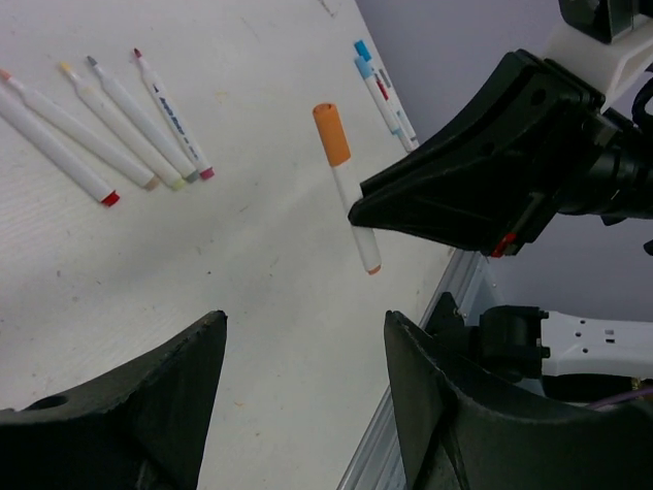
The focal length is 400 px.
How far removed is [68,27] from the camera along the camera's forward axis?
0.285 m

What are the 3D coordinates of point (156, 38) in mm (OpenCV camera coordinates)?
(-142, -172, 336)

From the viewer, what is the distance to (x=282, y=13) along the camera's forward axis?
46.7 cm

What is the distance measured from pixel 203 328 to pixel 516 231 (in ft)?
0.595

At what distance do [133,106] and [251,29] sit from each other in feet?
0.600

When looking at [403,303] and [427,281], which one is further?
[427,281]

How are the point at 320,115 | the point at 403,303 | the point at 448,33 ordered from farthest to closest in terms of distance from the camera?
1. the point at 448,33
2. the point at 403,303
3. the point at 320,115

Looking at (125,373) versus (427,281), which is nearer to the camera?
(125,373)

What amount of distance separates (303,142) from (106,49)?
208mm

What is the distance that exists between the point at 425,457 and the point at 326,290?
1.136ft

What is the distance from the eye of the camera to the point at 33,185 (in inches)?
9.89

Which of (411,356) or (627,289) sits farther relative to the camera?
(627,289)

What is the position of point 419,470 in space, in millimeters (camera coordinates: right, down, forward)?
(22, 54, 95)

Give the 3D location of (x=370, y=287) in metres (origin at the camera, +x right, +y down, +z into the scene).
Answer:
(0.055, 0.052, 0.496)

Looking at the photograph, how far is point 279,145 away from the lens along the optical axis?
1.385 ft

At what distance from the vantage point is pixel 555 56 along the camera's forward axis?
8.23 inches

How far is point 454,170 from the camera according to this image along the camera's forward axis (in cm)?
20.7

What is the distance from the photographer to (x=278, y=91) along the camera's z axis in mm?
436

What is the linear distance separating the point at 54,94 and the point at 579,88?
0.313 metres

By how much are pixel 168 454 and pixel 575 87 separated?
0.214 meters

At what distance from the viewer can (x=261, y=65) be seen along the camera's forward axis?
1.393 feet

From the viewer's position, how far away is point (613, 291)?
27.56 inches

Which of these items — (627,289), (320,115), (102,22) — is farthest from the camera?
(627,289)
